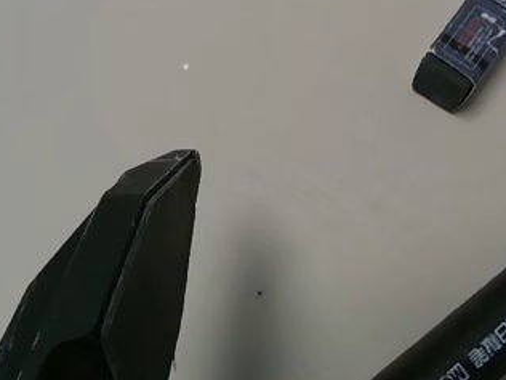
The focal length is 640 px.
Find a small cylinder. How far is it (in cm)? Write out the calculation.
Pixel: (484, 342)
Edge pixels: (453, 312), (504, 374)
Apparent span = sqrt((504 - 453)^2 + (374 - 312)^2) = 80 px
Actual span: about 1.7 cm
Depth = focal length * actual span / apparent span = 640 * 1.7 / 80 = 13.6 cm
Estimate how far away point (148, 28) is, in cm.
17.2
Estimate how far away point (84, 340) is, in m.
0.074
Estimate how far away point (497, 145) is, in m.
0.170
